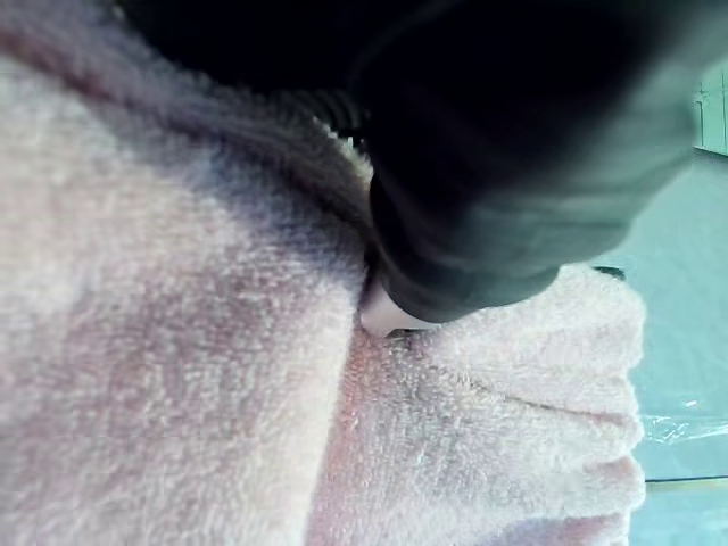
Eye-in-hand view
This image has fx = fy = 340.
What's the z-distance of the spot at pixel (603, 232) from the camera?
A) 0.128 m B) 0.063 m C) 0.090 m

B

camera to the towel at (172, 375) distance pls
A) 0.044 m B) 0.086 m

B

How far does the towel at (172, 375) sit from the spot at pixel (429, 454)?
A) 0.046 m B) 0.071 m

B

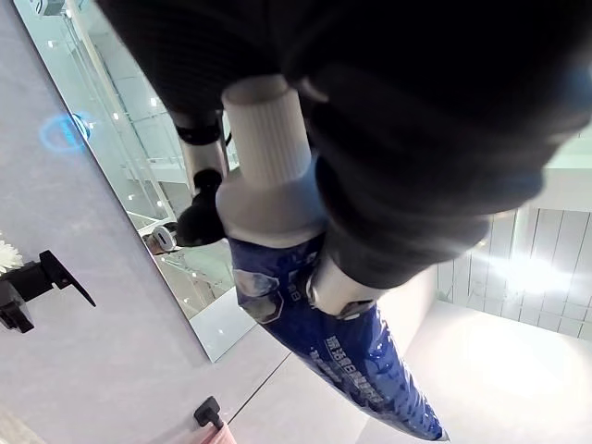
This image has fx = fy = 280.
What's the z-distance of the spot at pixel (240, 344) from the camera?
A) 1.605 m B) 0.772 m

B

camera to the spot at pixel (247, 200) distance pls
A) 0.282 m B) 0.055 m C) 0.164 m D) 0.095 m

D

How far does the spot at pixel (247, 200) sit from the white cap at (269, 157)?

0.017 m.

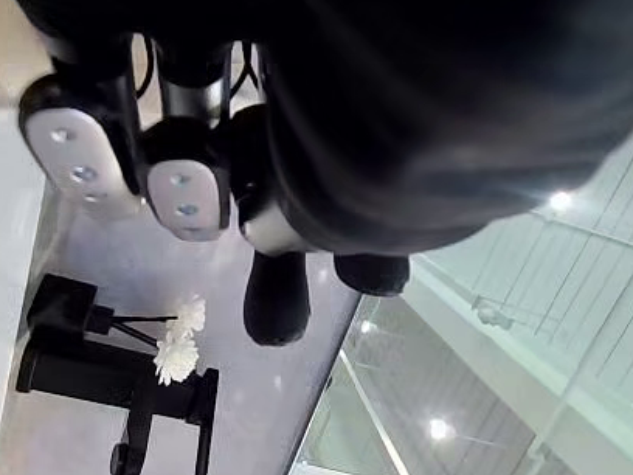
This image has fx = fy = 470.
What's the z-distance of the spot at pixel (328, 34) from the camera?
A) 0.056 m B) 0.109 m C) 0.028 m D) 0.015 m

A

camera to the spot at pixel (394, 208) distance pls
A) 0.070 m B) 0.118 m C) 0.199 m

A

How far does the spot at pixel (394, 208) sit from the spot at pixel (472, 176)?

0.012 m.

